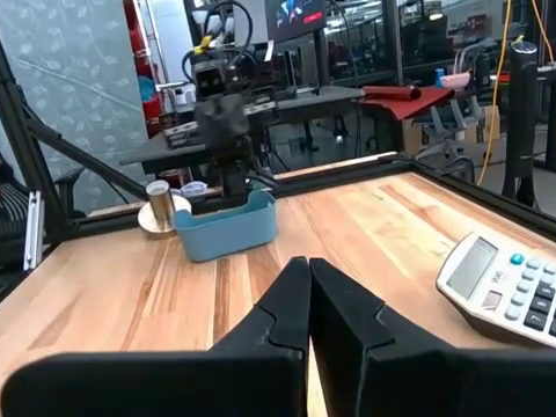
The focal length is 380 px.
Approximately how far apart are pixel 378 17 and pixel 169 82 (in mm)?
2226

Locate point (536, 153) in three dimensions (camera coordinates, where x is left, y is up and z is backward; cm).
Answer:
(-220.1, 46.9, -317.7)

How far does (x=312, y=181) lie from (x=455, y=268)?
471 millimetres

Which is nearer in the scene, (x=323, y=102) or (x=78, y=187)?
(x=323, y=102)

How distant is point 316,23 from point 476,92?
1.934m

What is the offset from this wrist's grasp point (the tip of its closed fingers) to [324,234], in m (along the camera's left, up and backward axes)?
(-0.060, -0.021, -0.460)

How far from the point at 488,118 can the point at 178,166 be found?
10.452 feet

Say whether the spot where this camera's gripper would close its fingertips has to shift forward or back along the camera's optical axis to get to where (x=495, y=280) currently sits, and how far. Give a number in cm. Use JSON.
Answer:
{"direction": "forward", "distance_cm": 23.6}

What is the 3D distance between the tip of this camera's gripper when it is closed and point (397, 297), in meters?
0.318

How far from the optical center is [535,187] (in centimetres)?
275.6

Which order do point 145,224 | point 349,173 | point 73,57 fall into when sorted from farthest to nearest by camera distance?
point 73,57, point 349,173, point 145,224

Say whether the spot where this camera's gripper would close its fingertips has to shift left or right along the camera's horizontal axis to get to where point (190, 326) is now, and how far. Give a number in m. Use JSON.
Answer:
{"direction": "left", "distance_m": 0.106}

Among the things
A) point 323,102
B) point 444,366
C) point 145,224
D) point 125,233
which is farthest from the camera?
point 323,102

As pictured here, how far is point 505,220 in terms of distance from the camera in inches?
20.26

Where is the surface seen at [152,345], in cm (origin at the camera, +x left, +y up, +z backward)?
(13.0, -14.2, -38.8)

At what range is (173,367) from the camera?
0.034 m

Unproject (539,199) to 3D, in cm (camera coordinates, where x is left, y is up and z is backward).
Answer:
(-177.7, 6.0, -254.3)

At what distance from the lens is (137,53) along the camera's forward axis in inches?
83.91

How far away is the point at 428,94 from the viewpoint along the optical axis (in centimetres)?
235.9

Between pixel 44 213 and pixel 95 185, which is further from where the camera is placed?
pixel 95 185

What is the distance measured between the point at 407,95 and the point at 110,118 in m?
1.799

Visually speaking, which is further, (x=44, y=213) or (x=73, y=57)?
(x=73, y=57)

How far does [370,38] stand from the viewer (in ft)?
11.809

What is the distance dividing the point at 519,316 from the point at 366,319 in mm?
305

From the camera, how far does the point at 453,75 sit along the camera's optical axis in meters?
2.456

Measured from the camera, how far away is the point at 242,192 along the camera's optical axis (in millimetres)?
750

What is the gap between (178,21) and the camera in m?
2.852
